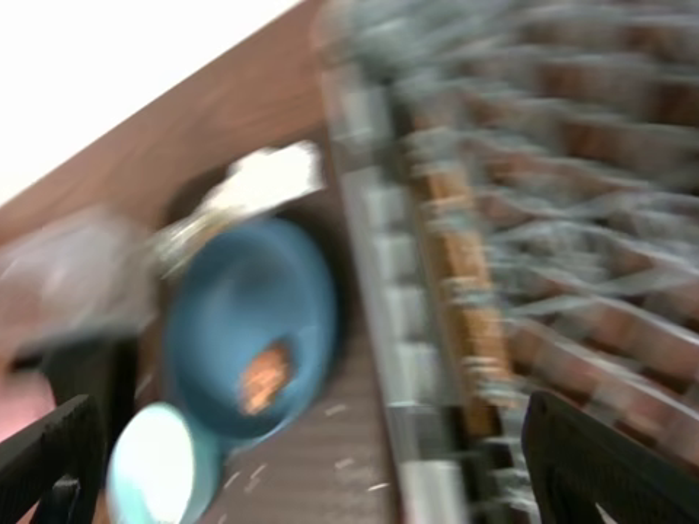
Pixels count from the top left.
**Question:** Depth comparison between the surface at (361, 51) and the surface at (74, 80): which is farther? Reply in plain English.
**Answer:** The surface at (74, 80) is deeper.

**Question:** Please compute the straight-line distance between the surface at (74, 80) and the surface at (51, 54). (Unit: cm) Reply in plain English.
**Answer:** Around 5.1 cm, point to point.

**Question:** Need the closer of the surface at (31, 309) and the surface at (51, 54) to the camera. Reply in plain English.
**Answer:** That would be the surface at (51, 54).

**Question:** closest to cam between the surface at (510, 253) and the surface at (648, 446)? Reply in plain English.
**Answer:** Pretty sure it's the surface at (648, 446).

